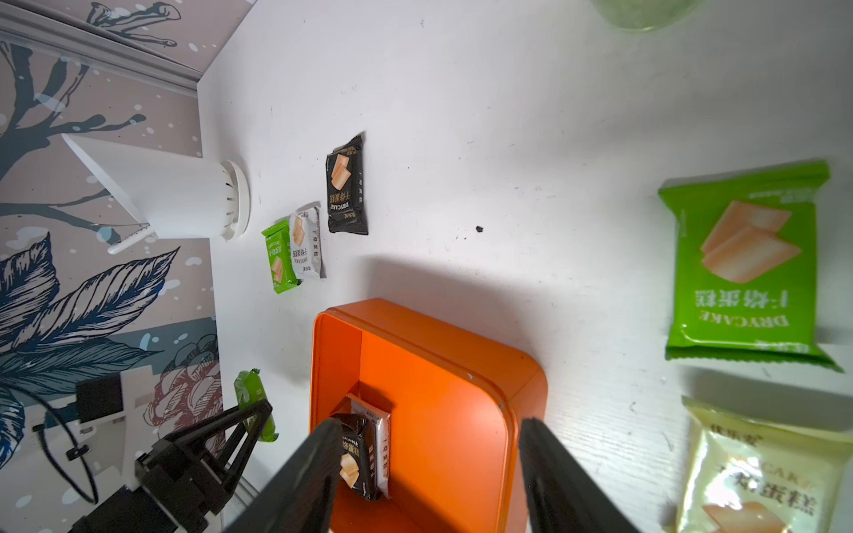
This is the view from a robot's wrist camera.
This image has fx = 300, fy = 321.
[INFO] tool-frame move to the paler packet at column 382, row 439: Left by 1.6 in, down by 6.7 in, forward by 4.6 in.
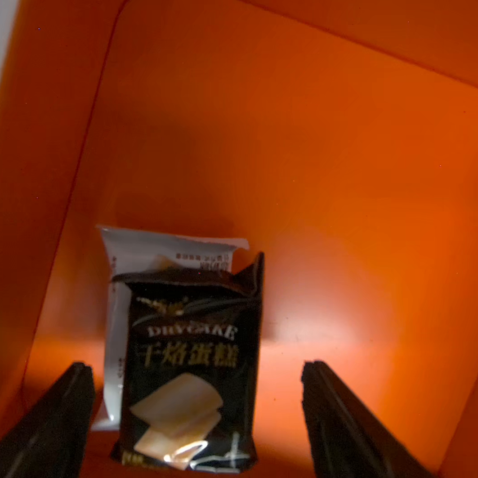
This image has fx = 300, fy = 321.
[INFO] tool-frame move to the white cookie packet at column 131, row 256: Left by 0.9 in, up by 1.0 in, forward by 1.0 in.
